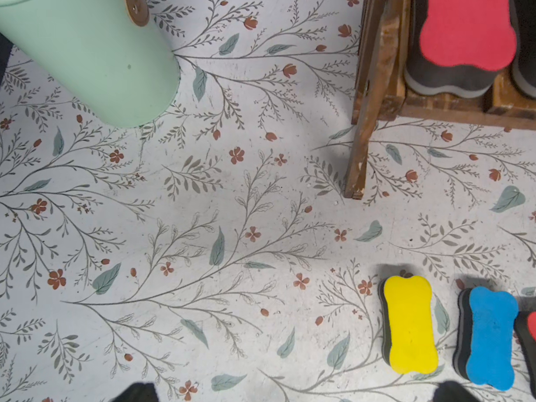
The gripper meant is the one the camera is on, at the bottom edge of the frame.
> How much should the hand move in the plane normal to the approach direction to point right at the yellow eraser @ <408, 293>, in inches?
Right by 3.8 in / down by 2.5 in
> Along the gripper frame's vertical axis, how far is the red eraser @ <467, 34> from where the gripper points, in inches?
Up by 3.9 in
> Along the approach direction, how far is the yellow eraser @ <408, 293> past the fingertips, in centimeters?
~13.1 cm
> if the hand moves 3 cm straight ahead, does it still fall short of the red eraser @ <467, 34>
Yes
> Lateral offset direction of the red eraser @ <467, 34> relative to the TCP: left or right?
Right
